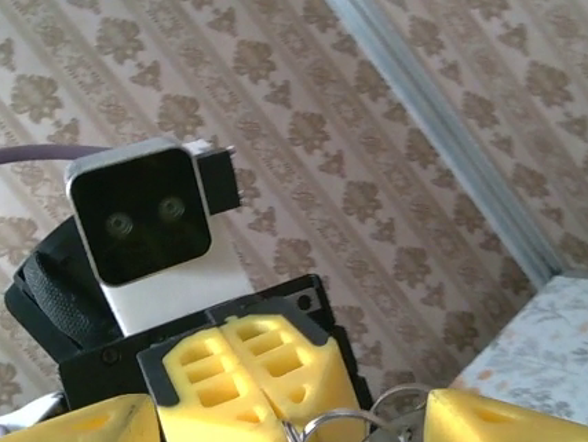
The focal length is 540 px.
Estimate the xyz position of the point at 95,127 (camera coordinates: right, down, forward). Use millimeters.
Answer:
(-279, -132, 748)

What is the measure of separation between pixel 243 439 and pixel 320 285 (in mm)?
102

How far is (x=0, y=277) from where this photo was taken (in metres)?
0.712

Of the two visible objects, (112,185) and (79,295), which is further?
(79,295)

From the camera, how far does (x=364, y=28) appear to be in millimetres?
835

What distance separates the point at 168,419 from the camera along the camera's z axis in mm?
129

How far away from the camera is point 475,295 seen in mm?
902

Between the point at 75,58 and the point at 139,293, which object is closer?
the point at 139,293

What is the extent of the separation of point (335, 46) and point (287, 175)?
221 mm

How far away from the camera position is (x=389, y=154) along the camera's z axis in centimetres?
86.4

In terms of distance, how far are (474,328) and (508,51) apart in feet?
1.483

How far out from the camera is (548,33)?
2.014 ft

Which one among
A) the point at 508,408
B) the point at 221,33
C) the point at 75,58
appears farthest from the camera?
the point at 221,33

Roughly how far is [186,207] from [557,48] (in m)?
0.585

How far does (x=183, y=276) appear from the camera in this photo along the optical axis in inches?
7.79

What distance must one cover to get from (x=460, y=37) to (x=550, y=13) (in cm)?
15.0

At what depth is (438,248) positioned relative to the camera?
0.884 meters

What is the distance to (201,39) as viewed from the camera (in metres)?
0.791

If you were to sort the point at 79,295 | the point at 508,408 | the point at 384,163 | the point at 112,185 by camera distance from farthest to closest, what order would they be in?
the point at 384,163 → the point at 79,295 → the point at 112,185 → the point at 508,408

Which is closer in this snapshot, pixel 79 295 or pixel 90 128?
pixel 79 295

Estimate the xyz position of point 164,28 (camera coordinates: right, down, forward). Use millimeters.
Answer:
(-189, -282, 776)

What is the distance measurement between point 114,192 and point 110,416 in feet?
0.346

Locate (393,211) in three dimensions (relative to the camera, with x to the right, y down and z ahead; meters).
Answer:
(0.158, -0.015, 0.865)
